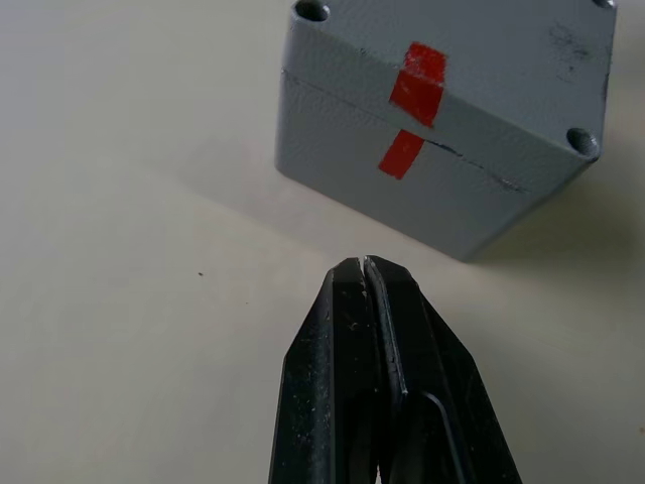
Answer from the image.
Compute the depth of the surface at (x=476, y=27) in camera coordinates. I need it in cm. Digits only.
9.7
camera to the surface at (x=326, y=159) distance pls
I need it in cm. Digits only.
11.8
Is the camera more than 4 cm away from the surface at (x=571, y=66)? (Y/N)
Y
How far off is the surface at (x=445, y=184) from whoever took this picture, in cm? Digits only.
10.8
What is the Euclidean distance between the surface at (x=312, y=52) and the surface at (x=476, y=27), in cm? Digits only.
4.2
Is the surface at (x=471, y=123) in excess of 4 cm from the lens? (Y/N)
Y
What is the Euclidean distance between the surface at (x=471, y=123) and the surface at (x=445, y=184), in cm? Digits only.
2.1
